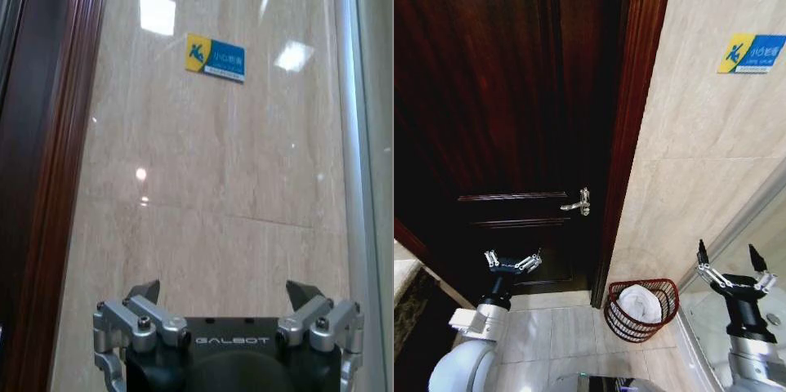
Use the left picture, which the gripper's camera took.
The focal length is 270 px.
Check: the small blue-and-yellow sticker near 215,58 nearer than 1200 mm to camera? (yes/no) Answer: Yes
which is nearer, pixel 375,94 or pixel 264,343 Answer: Pixel 264,343
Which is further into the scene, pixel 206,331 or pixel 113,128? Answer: Pixel 113,128
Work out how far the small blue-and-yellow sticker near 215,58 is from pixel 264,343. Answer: 478 mm
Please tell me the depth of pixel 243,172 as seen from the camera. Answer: 488 mm
